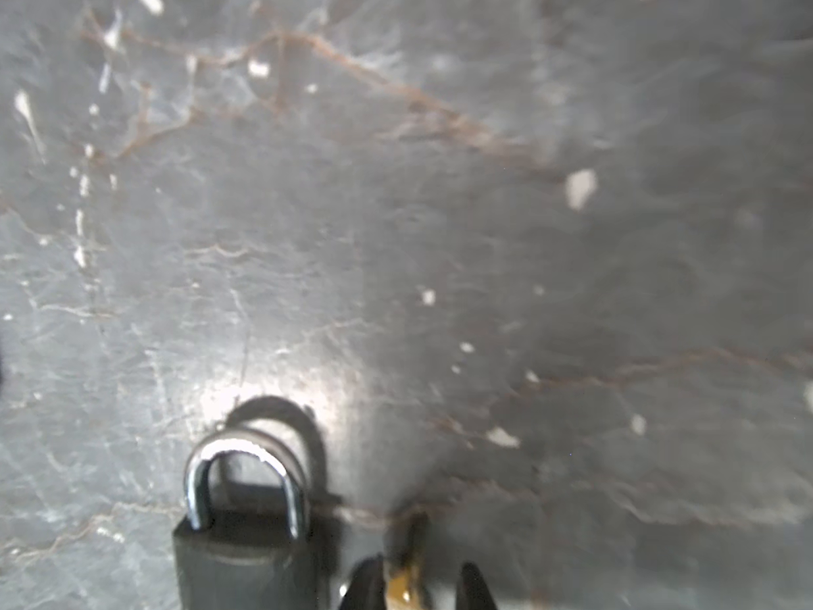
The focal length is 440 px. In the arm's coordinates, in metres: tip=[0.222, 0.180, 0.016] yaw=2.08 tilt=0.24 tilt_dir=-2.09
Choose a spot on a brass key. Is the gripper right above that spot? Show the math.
Brass key: pixel (405, 601)
Going straight down, the gripper lands at: (418, 556)
Error right in the image ≈ -0.002 m
Error up in the image ≈ -0.008 m
Image right, in the arm's axes = (cos(yaw), sin(yaw)) = (cos(2.08), sin(2.08)) = (-0.487, 0.873)
Image up, in the arm's axes = (-sin(yaw), cos(yaw)) = (-0.873, -0.487)
Move = error right * image right + error up * image up = -0.002 * (-0.487, 0.873) + (-0.008) * (-0.873, -0.487) = (0.008, 0.002) m
Target = tip + move = (0.222, 0.180) + (0.008, 0.002) = (0.230, 0.182) m
Length of the move = sqrt(0.008^2 + 0.002^2) = 0.008 m
Lined up (within 0.02 m)? 0.008 < 0.02, so yes
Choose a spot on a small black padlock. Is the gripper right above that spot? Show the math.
Small black padlock: pixel (254, 578)
Going straight down, the gripper lands at: (418, 556)
Error right in the image ≈ -0.033 m
Error up in the image ≈ 0.002 m
Image right, in the arm's axes = (cos(yaw), sin(yaw)) = (cos(2.08), sin(2.08)) = (-0.487, 0.873)
Image up, in the arm's axes = (-sin(yaw), cos(yaw)) = (-0.873, -0.487)
Move = error right * image right + error up * image up = -0.033 * (-0.487, 0.873) + 0.002 * (-0.873, -0.487) = (0.014, -0.030) m
Target = tip + move = (0.222, 0.180) + (0.014, -0.030) = (0.236, 0.150) m
Length of the move = sqrt(0.014^2 + (-0.030)^2) = 0.033 m
Lined up (within 0.02 m)? 0.033 >= 0.02, so no
